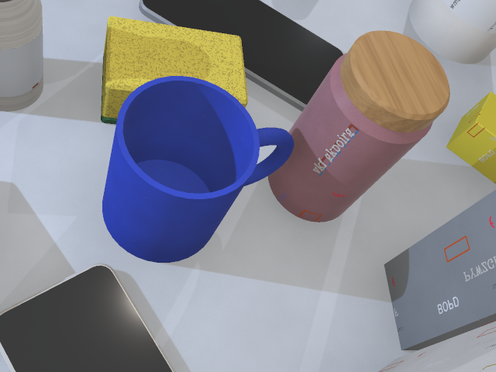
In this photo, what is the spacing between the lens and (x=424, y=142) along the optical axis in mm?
435

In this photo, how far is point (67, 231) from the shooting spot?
1.023ft

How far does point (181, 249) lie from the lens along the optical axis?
12.08 inches

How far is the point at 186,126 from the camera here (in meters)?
0.316

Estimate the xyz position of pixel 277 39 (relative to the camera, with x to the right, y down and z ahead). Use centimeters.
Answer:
(2.3, -11.5, 42.6)

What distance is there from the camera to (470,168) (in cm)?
43.7

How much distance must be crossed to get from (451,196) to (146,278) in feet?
0.794

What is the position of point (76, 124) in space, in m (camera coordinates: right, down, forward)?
(-0.109, -0.039, 0.346)

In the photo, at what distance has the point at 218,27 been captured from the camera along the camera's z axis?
0.413 metres

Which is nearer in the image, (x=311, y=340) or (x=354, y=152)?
(x=354, y=152)

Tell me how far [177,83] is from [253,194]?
0.108m

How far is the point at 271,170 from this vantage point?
0.332 m

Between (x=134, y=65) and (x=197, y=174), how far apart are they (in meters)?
0.078

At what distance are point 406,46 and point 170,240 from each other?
16.2 cm

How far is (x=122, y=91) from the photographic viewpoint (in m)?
0.324

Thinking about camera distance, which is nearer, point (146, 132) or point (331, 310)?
point (146, 132)

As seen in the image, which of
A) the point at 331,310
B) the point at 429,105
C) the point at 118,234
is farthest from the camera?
the point at 331,310
